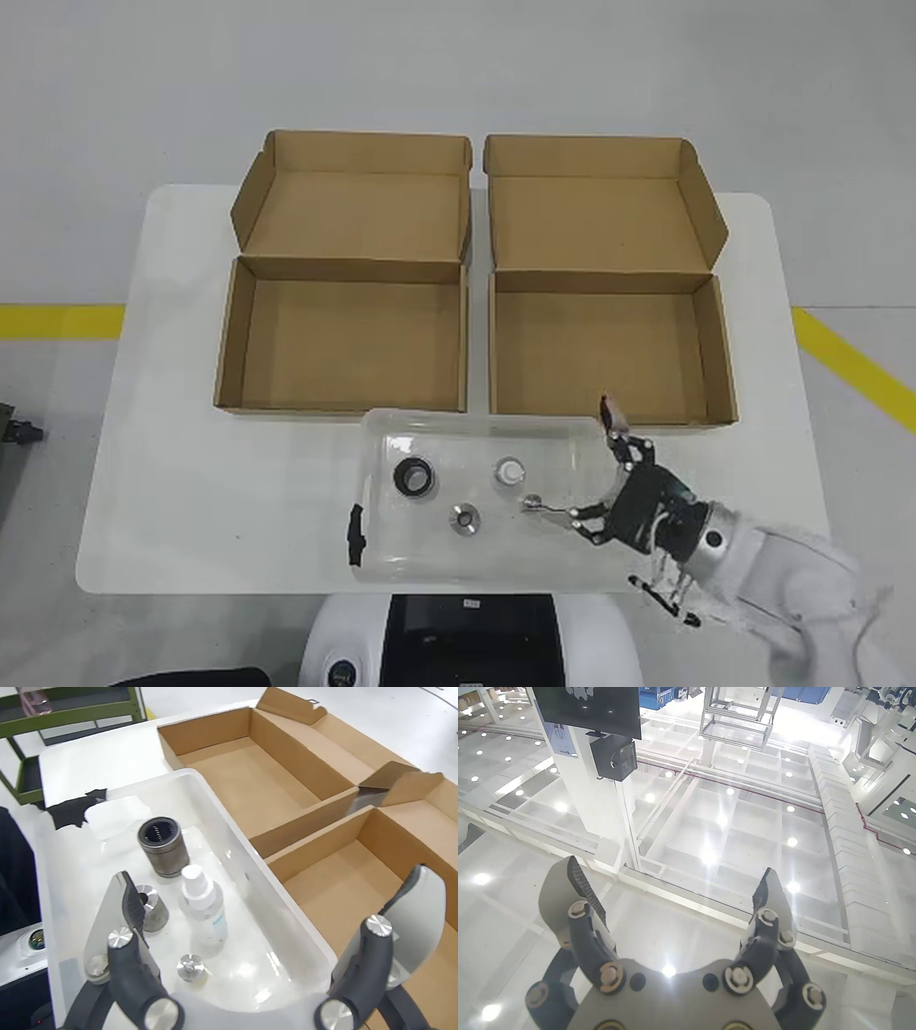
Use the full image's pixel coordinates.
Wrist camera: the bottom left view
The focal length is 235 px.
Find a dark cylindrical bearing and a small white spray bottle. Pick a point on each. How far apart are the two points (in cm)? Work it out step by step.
Dark cylindrical bearing: at (162, 844), depth ≈ 27.2 cm
Small white spray bottle: at (204, 910), depth ≈ 20.3 cm
Difference across the image ≈ 8.9 cm
Depth difference = 27.2 − 20.3 = 6.9 cm
Straight-line distance = √(difference across the image² + depth difference²) = √(8.9² + 6.9²) = 11.3 cm
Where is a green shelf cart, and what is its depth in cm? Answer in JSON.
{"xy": [52, 701], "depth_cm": 103.8}
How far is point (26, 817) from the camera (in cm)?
113.2
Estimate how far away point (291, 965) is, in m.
0.256
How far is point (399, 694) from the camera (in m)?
2.435
